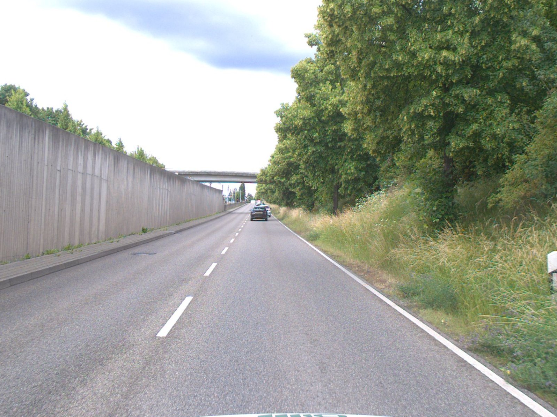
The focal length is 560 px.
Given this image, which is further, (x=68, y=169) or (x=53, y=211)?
(x=68, y=169)

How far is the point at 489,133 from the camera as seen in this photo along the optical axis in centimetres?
1177

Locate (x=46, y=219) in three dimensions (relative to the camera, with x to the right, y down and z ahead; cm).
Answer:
(-614, 27, 1490)

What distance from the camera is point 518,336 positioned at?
19.7ft

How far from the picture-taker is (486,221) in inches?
491

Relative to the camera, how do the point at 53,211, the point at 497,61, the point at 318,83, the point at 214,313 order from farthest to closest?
the point at 318,83, the point at 53,211, the point at 497,61, the point at 214,313

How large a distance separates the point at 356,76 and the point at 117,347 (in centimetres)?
969

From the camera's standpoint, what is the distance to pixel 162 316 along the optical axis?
7975mm

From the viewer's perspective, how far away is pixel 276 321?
7.70 metres

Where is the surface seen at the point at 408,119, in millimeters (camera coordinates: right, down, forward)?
(2824, -1852, 12258)

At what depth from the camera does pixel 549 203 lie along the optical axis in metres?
10.4

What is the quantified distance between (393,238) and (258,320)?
25.3ft

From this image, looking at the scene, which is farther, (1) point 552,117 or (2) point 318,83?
(2) point 318,83

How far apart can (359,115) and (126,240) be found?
1224cm

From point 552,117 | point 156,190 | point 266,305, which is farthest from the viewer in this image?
point 156,190

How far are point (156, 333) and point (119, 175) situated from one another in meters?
16.8

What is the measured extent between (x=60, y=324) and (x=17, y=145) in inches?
276

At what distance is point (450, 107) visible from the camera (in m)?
11.9

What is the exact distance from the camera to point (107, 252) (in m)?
17.1

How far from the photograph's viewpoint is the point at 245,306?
876cm

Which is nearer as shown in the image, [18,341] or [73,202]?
[18,341]

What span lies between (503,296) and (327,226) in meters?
18.9

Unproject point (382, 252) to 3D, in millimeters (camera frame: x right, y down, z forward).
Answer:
(2625, 1060, 14238)
